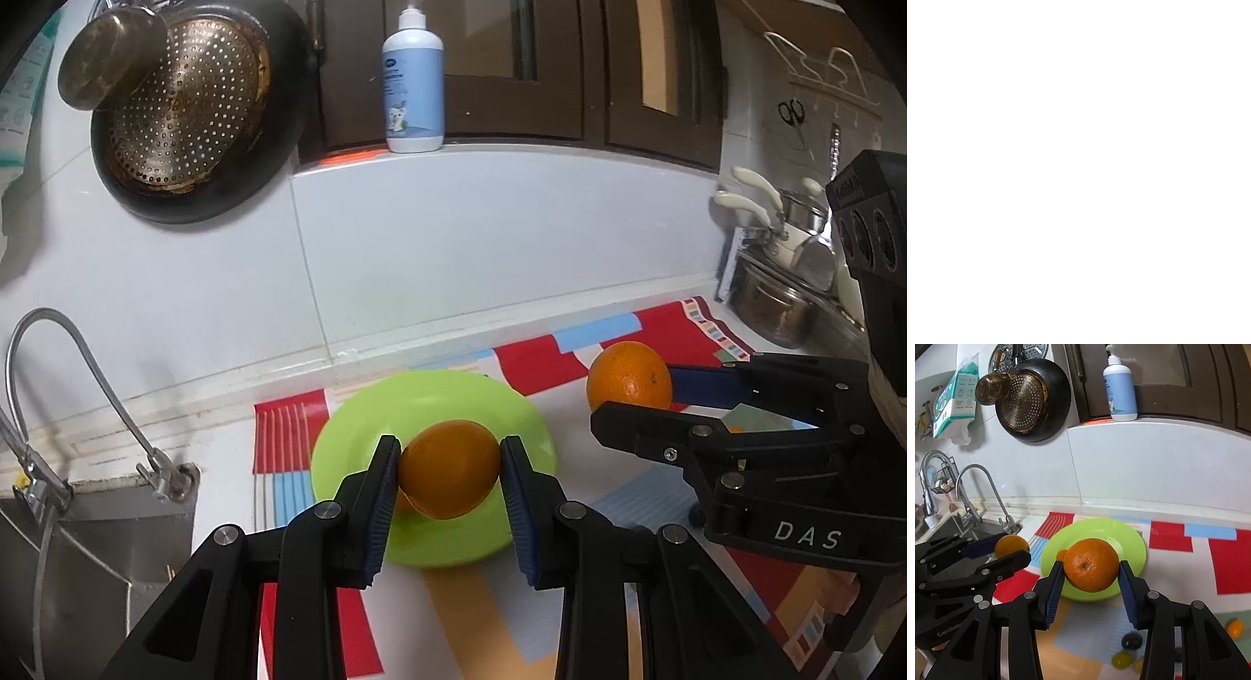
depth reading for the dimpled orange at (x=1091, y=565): 97mm
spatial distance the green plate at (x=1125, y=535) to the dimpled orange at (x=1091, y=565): 255mm
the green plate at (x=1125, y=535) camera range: 337mm
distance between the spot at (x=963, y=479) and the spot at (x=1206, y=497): 959mm
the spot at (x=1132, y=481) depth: 344mm
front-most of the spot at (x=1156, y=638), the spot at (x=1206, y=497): the spot at (x=1156, y=638)
